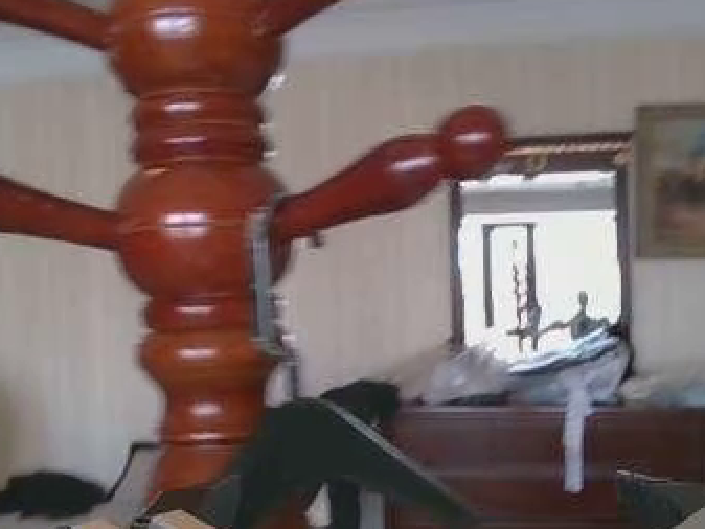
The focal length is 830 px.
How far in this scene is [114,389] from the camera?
374.4 cm

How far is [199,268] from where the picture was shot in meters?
0.365

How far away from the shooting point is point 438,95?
11.390 ft

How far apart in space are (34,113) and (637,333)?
2.832 m

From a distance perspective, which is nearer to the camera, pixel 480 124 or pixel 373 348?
pixel 480 124

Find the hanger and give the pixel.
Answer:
(323, 444)

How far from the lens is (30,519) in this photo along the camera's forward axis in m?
3.371

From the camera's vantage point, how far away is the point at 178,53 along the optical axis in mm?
367

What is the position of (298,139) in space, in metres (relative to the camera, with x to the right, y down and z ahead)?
(-0.231, -0.537, 3.592)

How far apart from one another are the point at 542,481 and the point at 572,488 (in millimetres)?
103

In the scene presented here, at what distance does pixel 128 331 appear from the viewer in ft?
12.229

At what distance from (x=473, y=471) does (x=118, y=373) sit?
1.715 meters

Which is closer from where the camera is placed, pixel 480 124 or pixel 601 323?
pixel 480 124

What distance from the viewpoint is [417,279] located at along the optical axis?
344.9cm

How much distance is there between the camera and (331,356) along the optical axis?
11.577 feet

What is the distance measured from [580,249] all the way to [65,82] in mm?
2400

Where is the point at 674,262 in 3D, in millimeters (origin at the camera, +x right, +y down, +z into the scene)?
(1291, -8, 3259)
